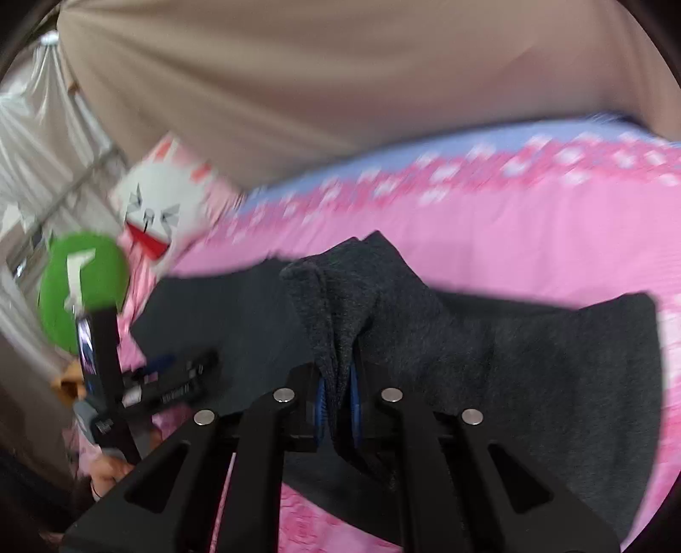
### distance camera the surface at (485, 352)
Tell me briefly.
It's roughly 13.0 cm from the lens.

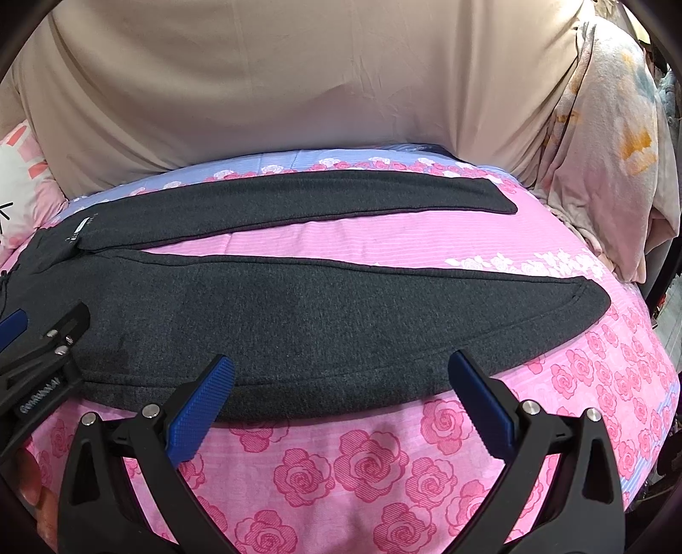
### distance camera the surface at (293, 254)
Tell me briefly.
It's roughly 23.3 cm from the lens.

